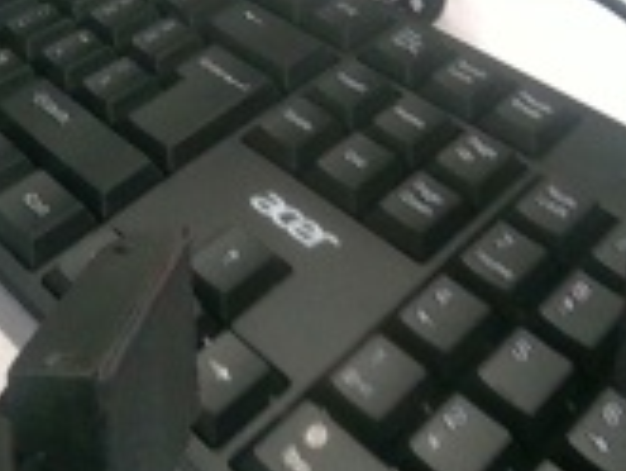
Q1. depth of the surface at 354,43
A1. Close to 22.0 cm.

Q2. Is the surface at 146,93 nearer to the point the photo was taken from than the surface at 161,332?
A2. No

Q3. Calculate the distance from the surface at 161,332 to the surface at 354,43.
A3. Roughly 15.0 cm in a straight line.

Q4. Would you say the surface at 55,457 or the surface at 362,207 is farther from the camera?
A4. Farther: the surface at 362,207

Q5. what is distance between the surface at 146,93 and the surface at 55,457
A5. About 15.1 cm, straight-line.

